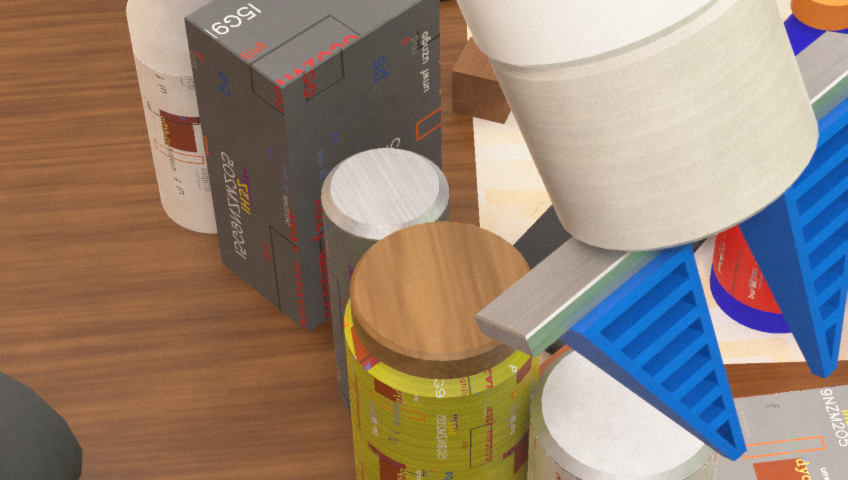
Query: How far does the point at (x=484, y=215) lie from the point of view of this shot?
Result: The distance between the lens and the point at (x=484, y=215) is 88.1 cm.
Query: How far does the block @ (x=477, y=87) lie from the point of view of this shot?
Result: The distance between the lens and the block @ (x=477, y=87) is 91.5 cm.
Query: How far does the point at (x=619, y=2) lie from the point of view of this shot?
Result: The distance between the lens and the point at (x=619, y=2) is 33.8 cm.
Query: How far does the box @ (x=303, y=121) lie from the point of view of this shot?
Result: The distance between the lens and the box @ (x=303, y=121) is 73.6 cm.
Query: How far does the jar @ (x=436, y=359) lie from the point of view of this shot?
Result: The distance between the lens and the jar @ (x=436, y=359) is 63.2 cm.
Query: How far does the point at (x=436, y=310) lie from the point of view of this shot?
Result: The distance between the lens and the point at (x=436, y=310) is 64.5 cm.
